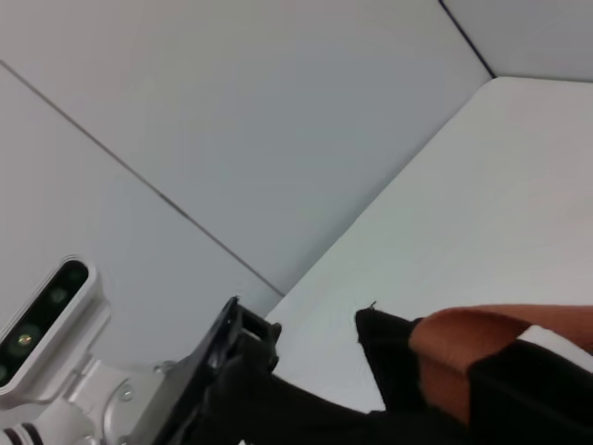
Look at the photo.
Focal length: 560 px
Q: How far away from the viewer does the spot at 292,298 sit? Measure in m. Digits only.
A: 0.712
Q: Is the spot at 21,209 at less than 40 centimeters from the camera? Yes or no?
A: no
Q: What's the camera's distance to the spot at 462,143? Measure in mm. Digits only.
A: 668
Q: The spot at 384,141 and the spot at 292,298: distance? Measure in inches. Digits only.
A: 9.3
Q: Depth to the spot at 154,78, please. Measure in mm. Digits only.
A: 625
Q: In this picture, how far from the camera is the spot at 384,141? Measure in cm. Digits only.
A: 72.6
